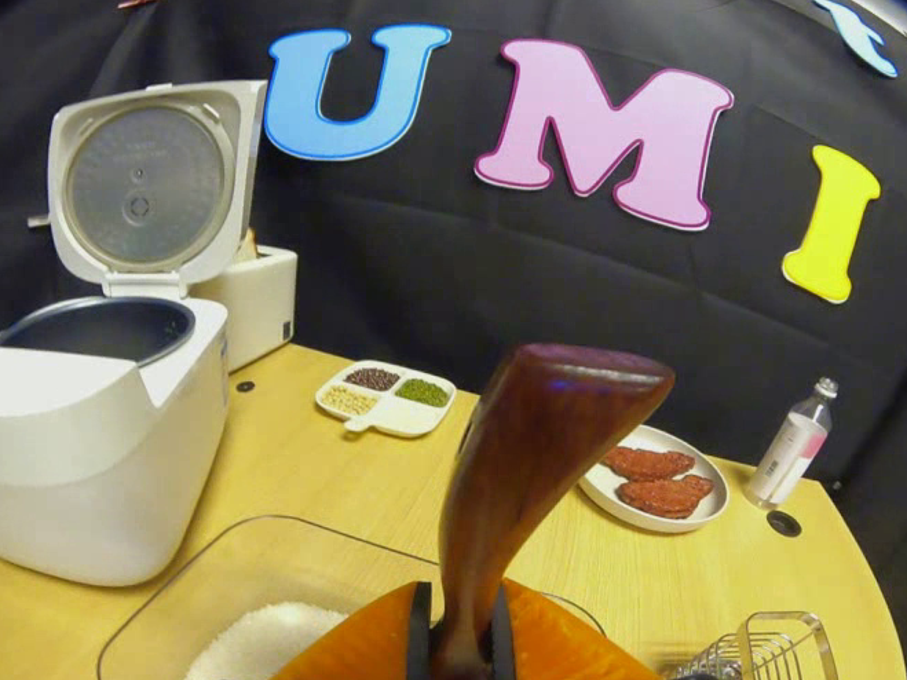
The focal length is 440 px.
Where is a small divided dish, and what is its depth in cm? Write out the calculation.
Pixel: (372, 388)
Edge pixels: (317, 391), (450, 404)
Apparent span = √((450 - 317)² + (404 - 391)²) = 134 px
Real span ≈ 17.0 cm
Distance from the camera = focal length × real span / apparent span = 440 × 17.0 / 134 = 55.8 cm
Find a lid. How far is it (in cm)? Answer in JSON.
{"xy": [157, 145], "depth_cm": 27.6}
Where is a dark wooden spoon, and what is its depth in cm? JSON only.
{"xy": [567, 395], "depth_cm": 7.6}
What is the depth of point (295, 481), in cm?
39.3
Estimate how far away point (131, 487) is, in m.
0.193
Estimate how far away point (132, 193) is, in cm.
30.1
